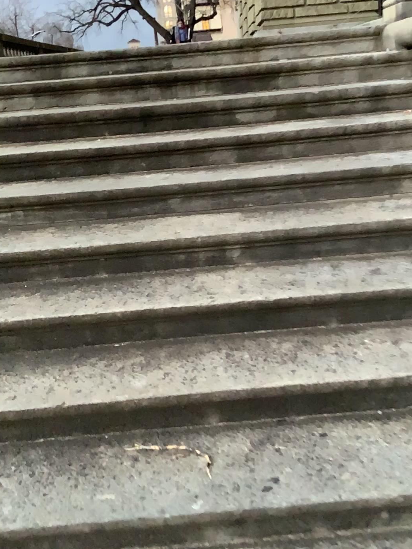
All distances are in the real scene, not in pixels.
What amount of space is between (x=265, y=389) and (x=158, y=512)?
0.45 metres

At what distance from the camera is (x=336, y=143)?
2821 millimetres

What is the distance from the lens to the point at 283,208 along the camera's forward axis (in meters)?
2.44

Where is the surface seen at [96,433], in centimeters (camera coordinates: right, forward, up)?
(-32, 187, -46)

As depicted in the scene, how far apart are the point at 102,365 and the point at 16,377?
262 mm

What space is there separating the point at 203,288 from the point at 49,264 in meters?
0.66

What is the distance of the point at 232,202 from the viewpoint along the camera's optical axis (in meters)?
2.55

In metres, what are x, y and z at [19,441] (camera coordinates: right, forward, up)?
(-0.54, 1.87, -0.48)

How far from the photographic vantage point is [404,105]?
3000mm

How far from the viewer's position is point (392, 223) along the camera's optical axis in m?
2.32

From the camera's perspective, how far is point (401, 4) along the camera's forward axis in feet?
12.1

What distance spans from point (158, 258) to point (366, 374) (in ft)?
3.10

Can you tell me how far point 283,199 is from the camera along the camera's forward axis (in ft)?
8.26

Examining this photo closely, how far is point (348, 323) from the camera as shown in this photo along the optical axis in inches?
82.2

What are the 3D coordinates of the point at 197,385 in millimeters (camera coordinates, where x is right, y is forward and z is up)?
(-25, 1849, -324)

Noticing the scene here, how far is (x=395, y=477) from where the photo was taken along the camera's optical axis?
1.58 m

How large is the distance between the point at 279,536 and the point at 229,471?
20 cm

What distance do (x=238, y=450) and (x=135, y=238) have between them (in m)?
0.99
